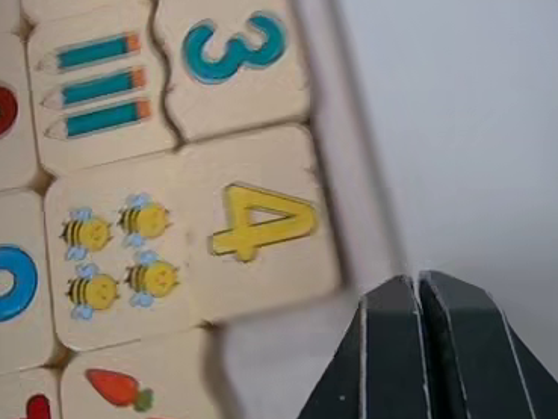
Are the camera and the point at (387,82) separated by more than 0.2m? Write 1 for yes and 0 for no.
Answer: 0
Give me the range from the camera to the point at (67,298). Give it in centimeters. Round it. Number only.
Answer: 12
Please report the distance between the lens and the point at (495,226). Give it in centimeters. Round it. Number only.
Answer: 11
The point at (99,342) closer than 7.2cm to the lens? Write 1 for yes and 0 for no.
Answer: 0
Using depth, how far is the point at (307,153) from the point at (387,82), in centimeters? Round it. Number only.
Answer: 2
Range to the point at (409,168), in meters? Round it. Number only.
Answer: 0.11
